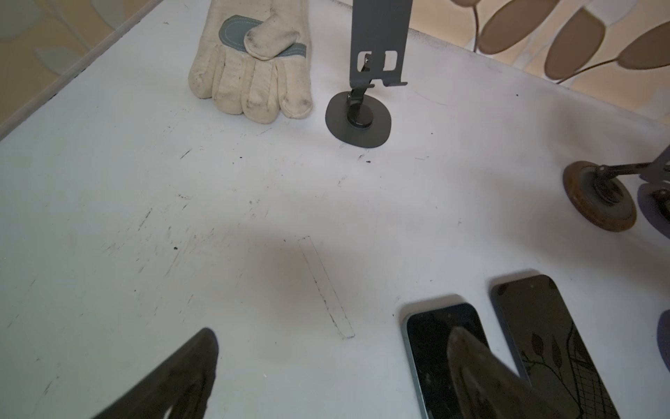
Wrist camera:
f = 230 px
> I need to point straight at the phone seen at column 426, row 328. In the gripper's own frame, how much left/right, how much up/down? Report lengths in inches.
Right 3 inches; down 3 inches
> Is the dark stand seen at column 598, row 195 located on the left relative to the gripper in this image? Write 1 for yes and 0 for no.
0
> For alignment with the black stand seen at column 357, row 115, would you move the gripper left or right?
Right
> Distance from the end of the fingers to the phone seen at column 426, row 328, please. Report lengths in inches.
5 inches
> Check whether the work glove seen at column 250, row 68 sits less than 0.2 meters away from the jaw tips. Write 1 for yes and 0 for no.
0
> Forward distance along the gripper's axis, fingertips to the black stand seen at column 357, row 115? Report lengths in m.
0.24 meters
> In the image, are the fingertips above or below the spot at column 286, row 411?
Above
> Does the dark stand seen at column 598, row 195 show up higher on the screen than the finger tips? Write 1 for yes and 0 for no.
1
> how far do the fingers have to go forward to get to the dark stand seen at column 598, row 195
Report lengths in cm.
20 centimeters
